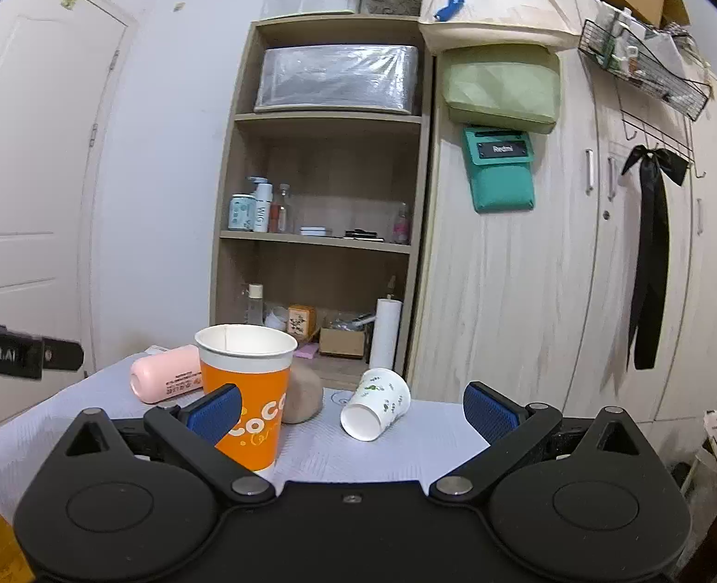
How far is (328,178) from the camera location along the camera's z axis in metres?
1.015

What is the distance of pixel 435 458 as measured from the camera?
348 millimetres

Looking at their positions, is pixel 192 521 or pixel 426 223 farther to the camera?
pixel 426 223

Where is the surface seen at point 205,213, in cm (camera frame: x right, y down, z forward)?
(-55.6, -28.9, 114.9)

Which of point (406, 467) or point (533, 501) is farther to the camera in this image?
point (406, 467)

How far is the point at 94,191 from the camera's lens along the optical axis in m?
1.134

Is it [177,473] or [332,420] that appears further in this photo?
[332,420]

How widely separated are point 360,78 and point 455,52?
234 millimetres

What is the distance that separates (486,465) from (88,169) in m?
1.651

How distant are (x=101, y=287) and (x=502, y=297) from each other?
155.5 centimetres

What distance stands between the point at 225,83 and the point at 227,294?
855 millimetres

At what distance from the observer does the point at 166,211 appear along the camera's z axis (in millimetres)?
1164

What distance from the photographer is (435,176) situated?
0.663 metres

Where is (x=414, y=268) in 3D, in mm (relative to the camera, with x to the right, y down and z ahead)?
(122, -50, 738)

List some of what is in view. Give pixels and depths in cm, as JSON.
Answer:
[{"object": "white leaf-print cup", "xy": [376, 404], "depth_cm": 37.3}]

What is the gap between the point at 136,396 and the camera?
14.29 inches

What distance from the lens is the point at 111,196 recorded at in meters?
1.175

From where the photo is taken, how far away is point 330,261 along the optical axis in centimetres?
104.6
